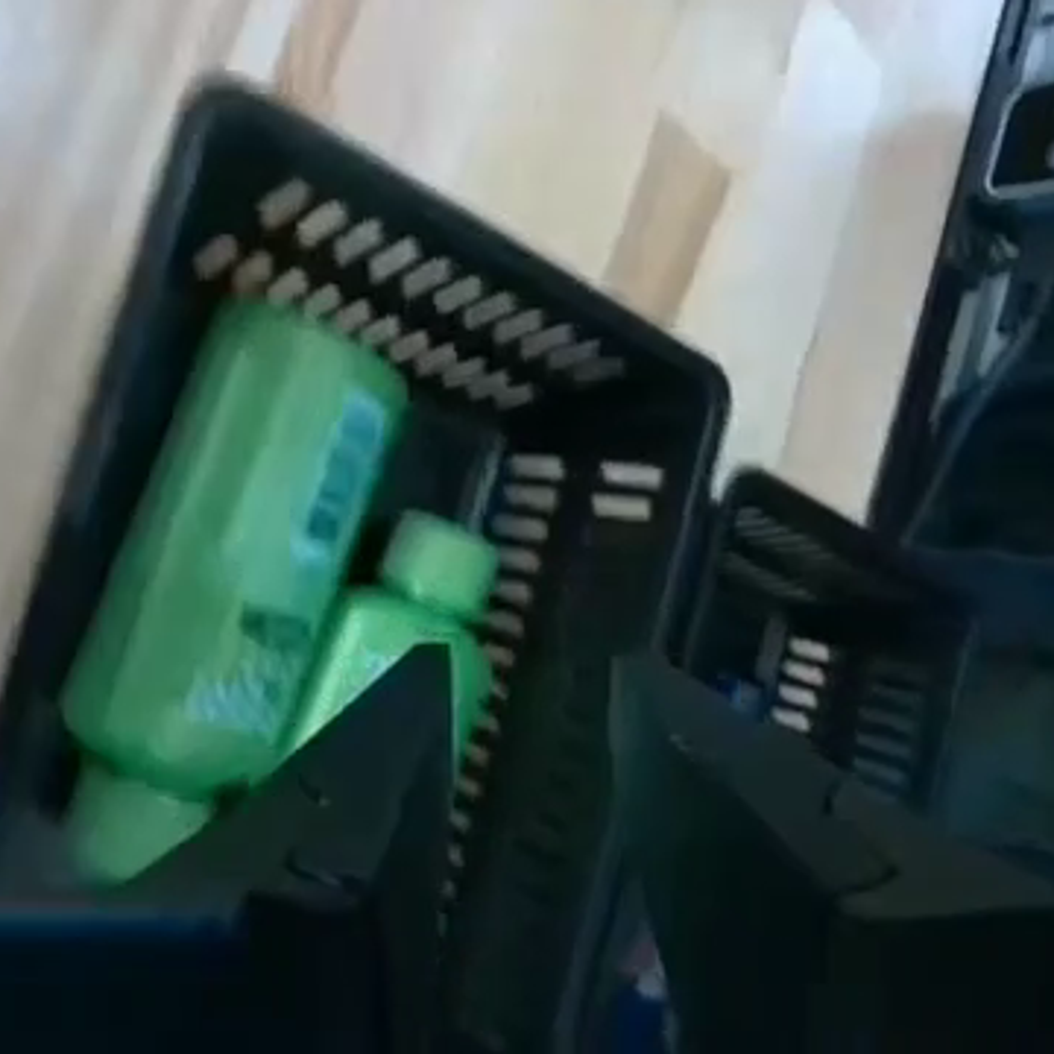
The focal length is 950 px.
Estimate the cap @ (440, 560)'s real width, not how big it looks in the image. A rough figure will do. Write numbers in words. Twenty-one millimetres
I'd like the distance from the camera to the cap @ (440, 560). A rough figure will do. Write numbers in words. One hundred eighty-two millimetres
